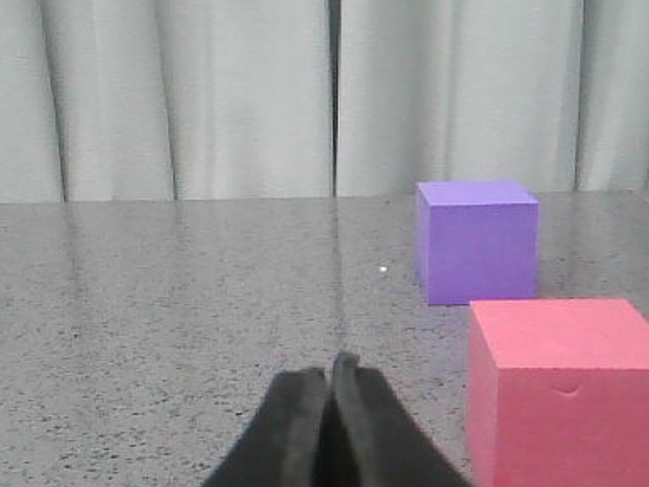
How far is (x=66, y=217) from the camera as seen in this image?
2.281 feet

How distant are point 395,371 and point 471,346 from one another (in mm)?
88

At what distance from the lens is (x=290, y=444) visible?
0.094 metres

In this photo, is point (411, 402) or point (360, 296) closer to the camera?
point (411, 402)

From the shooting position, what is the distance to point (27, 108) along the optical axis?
27.59 inches

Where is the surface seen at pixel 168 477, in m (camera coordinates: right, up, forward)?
(-0.059, -0.090, 0.317)

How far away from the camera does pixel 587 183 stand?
0.734 m

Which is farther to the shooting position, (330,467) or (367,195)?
(367,195)

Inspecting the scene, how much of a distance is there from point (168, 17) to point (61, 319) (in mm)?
323

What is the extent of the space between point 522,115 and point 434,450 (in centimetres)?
65.2

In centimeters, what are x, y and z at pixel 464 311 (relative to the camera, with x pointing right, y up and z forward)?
(7.9, -3.8, 46.7)

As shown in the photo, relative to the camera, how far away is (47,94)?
0.706 metres

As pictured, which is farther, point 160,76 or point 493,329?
point 160,76

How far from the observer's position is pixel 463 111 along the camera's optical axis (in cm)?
71.5

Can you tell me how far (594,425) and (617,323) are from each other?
0.150ft

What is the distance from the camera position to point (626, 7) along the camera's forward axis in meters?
0.685

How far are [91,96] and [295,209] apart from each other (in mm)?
203

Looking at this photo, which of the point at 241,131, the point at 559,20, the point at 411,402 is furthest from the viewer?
the point at 241,131

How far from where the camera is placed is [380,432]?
0.315 feet

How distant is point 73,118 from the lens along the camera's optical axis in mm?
718

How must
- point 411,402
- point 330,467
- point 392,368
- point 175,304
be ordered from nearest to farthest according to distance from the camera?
point 330,467 → point 411,402 → point 392,368 → point 175,304

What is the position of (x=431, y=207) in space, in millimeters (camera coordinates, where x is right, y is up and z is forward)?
(60, 20, 460)

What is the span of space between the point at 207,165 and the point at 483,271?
13.39 inches
